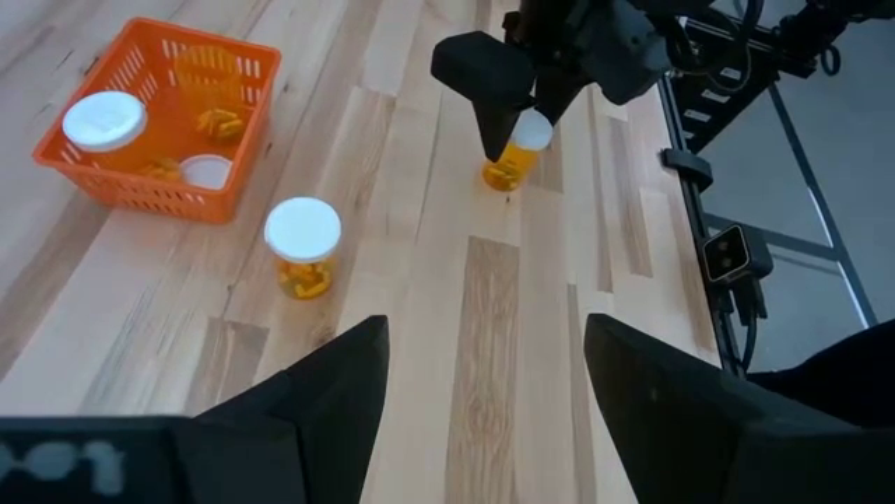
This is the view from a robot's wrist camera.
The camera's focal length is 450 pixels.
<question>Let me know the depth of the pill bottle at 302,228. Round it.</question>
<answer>11 in</answer>
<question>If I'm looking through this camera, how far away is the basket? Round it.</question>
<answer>14 in</answer>
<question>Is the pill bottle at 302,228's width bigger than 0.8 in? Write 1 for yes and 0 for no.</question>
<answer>1</answer>
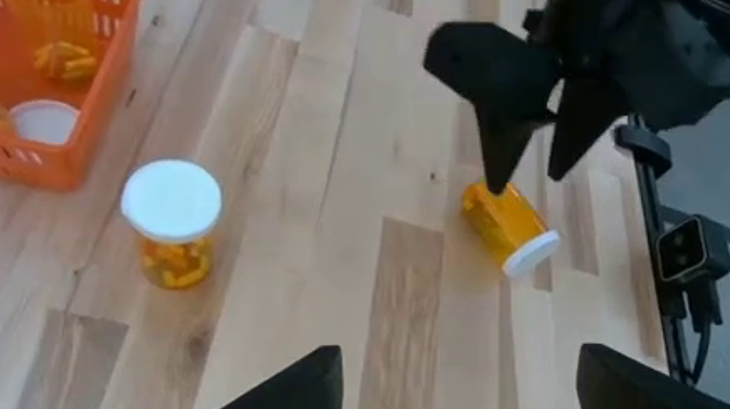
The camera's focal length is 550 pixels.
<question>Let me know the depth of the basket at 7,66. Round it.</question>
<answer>13 in</answer>
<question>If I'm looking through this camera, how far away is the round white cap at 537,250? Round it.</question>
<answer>15 in</answer>
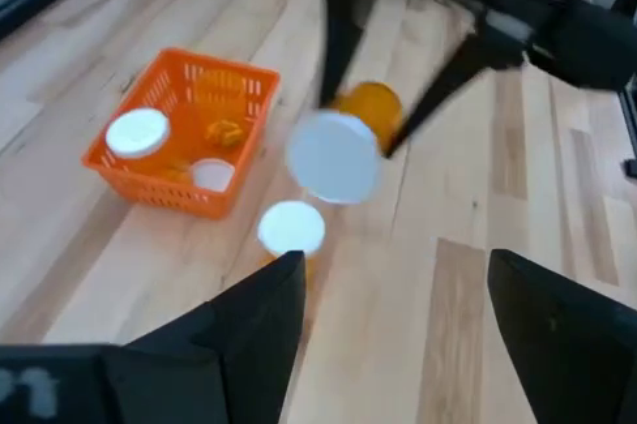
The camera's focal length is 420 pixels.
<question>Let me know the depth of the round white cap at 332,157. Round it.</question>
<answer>8 in</answer>
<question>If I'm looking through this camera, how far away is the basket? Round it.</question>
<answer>16 in</answer>
